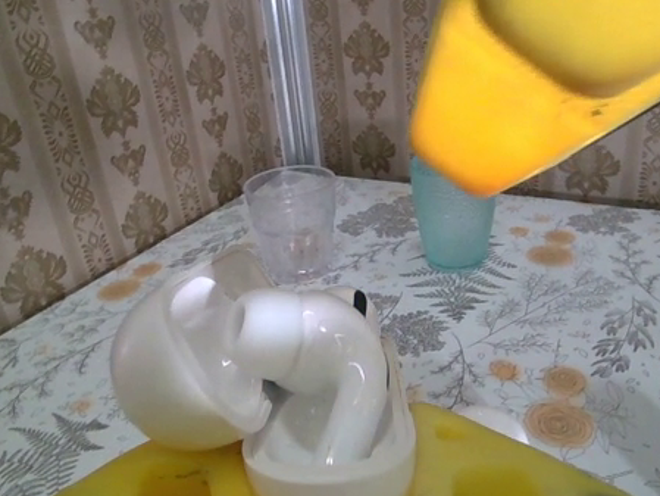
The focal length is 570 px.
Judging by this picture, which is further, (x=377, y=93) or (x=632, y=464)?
(x=377, y=93)

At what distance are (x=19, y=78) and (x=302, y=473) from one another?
54.3 centimetres

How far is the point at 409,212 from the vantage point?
65.1 centimetres

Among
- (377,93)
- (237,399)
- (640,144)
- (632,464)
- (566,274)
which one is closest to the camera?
(237,399)

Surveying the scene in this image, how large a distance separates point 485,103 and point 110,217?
1.910ft

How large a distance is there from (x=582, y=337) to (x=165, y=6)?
0.535 metres

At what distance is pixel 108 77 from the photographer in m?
0.575

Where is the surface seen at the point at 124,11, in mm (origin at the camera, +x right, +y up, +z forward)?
(-212, 244, 579)

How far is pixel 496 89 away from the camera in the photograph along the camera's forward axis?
0.081 meters

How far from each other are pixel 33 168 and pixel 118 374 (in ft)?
1.737

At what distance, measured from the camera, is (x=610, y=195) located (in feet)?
2.182

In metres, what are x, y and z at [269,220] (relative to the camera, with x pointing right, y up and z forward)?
(-0.054, 0.025, 0.516)

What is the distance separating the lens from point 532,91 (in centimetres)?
8.1

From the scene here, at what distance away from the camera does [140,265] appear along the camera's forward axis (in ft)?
1.964

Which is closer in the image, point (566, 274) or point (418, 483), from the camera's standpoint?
point (418, 483)

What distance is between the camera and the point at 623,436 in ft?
1.102

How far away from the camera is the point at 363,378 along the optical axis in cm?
7.0

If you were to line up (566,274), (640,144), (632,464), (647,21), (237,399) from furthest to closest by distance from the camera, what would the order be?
(640,144), (566,274), (632,464), (237,399), (647,21)

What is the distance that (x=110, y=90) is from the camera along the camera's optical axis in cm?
58.0

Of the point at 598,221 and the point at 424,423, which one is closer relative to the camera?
the point at 424,423

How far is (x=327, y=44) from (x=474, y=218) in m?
0.395

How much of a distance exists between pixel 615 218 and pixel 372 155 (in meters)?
0.340

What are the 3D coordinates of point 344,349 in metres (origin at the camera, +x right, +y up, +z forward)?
(0.002, -0.013, 0.072)
